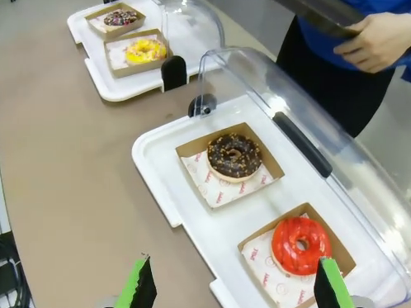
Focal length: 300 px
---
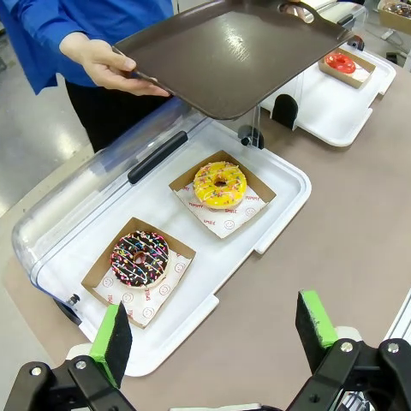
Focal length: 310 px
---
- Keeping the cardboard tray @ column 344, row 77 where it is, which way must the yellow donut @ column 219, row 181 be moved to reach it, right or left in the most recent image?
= right
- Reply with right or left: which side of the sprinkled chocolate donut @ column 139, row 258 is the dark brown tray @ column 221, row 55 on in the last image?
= right
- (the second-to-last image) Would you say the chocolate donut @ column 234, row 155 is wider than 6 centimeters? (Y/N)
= Y
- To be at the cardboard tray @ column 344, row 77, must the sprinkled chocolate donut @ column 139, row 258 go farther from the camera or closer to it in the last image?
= farther
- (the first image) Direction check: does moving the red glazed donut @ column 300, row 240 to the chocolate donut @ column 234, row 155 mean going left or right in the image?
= left
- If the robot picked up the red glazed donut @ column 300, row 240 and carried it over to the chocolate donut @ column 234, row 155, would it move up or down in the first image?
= up
